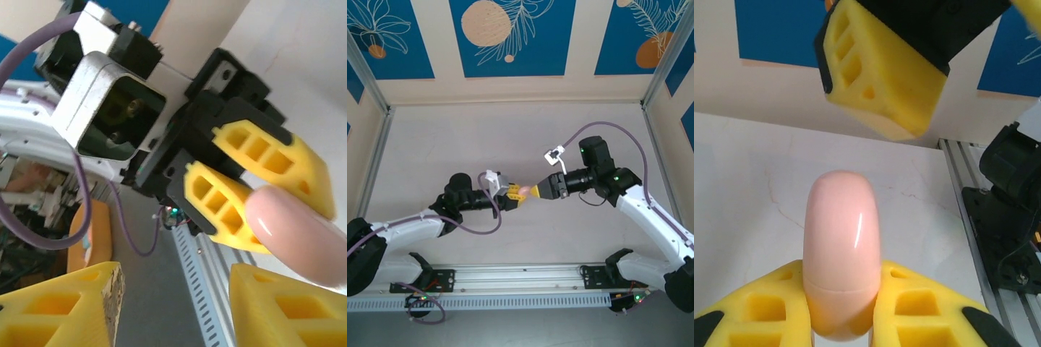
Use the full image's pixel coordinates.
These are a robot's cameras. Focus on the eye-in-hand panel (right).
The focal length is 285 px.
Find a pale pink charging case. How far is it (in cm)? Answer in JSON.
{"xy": [842, 252], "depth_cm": 6.6}
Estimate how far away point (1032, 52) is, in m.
0.556
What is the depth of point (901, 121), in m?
0.083
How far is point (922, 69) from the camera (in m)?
0.118
